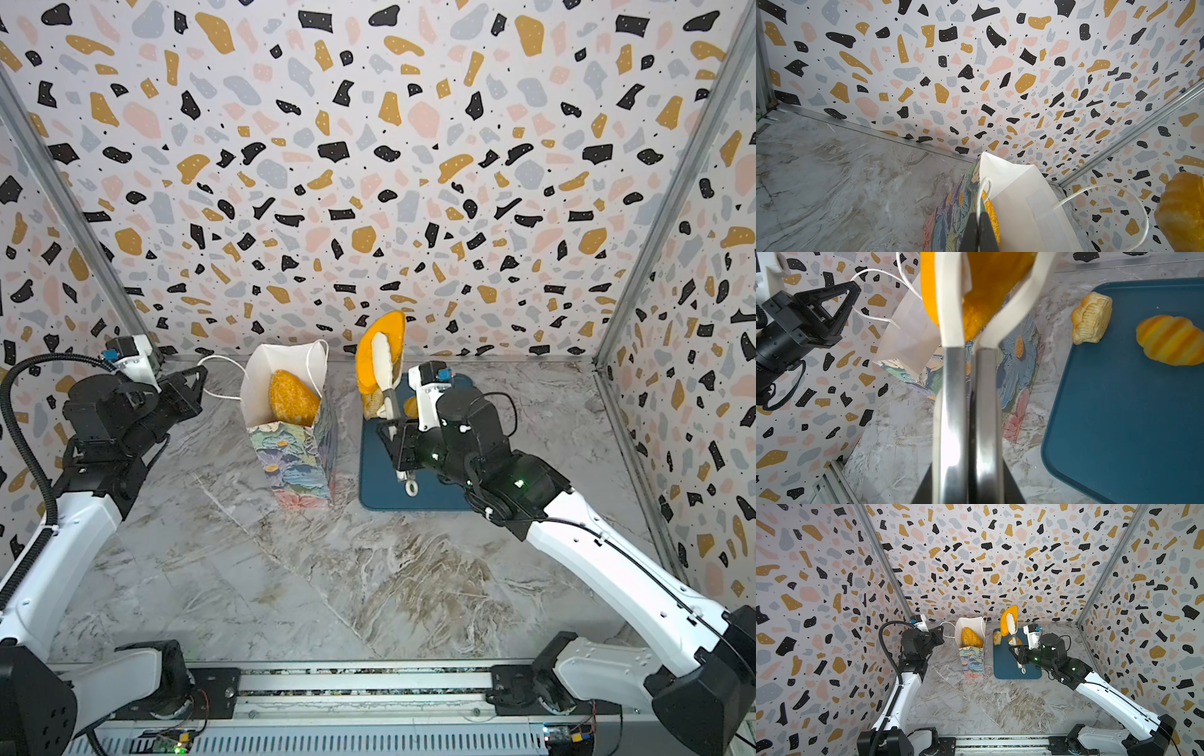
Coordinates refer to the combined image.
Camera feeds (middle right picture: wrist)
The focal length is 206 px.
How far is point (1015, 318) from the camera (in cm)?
7.4
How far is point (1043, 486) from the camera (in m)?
0.335
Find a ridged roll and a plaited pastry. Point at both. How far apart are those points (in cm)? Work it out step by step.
Ridged roll: pixel (1173, 340), depth ≈ 29.6 cm
Plaited pastry: pixel (1090, 318), depth ≈ 35.0 cm
Offset in the image plane ≈ 9.4 cm
Depth offset = 35.0 − 29.6 = 5.4 cm
Total distance = √(offset in the image plane² + depth offset²) = √(9.4² + 5.4²) = 10.8 cm
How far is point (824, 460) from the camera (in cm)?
64.4
